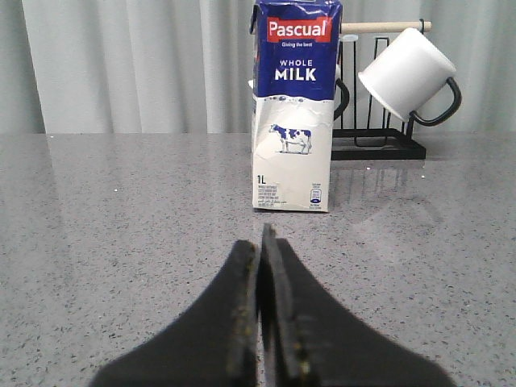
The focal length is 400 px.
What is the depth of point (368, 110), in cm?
66.1
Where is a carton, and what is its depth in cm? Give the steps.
Pixel: (296, 43)
Endpoints: (254, 101), (333, 106)
Span in pixels = √((333 − 254)² + (106 − 101)²) = 79 px
Actual span ≈ 7.1 cm
Depth = focal length × actual span ÷ span in pixels = 400 × 7.1 ÷ 79 = 35.9 cm
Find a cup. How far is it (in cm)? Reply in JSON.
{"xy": [411, 70], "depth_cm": 49.0}
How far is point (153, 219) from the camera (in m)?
0.38
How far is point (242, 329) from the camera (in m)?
0.07
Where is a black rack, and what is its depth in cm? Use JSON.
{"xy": [384, 143], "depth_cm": 59.5}
